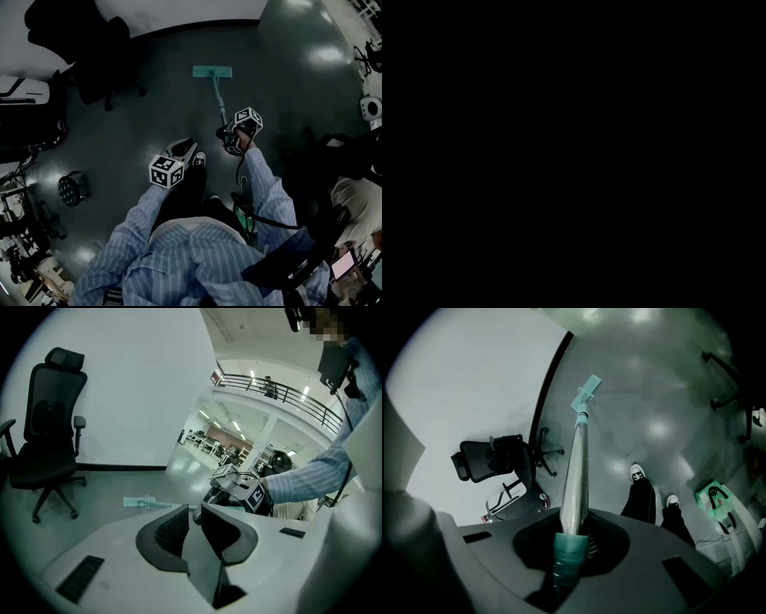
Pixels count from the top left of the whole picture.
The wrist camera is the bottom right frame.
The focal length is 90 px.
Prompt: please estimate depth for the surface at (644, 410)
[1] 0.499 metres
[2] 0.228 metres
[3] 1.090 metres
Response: [1] 0.499 metres

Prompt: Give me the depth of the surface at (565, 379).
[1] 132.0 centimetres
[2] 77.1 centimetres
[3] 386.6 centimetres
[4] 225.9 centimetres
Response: [2] 77.1 centimetres

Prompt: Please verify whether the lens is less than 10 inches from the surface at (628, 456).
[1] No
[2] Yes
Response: [1] No

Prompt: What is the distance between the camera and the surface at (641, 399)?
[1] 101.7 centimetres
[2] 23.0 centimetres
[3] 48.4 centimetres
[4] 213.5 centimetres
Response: [3] 48.4 centimetres

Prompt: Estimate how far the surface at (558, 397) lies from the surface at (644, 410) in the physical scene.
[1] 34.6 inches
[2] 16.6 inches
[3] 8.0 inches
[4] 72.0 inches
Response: [1] 34.6 inches

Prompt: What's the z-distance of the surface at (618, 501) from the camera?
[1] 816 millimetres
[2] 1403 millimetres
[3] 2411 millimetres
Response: [1] 816 millimetres

